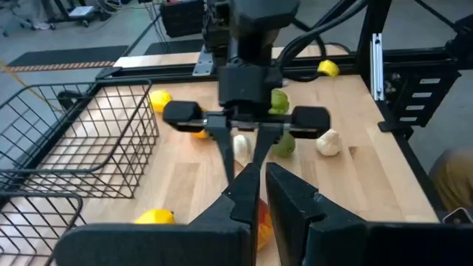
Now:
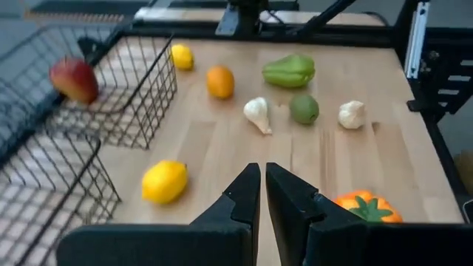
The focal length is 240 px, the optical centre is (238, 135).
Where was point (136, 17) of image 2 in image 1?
[114, 68]
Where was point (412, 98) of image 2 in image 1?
[382, 120]
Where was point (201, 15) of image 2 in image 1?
[177, 60]
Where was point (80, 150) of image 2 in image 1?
[61, 210]
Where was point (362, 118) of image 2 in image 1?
[338, 145]
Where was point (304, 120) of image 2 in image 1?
[282, 153]
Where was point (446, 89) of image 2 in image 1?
[413, 105]
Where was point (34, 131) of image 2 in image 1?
[12, 194]
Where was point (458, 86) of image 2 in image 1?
[422, 102]
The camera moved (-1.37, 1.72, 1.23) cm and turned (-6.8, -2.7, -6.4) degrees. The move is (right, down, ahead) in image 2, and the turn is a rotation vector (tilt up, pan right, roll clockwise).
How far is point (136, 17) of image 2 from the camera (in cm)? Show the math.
Same point in image 1: (114, 68)
Lens distortion: small
Without the rotation = (114, 68) rotated by (6.8, 2.7, 6.4) degrees = (133, 25)
Disparity in y = 25 − 17 = 8 px, too small to triangulate
Depth ≈ 73.6 cm
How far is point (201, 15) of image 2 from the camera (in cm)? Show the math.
Same point in image 1: (177, 60)
Lens distortion: small
Without the rotation = (177, 60) rotated by (6.8, 2.7, 6.4) degrees = (197, 22)
Disparity in y = 22 − 15 = 7 px, too small to triangulate
Depth ≈ 73.0 cm
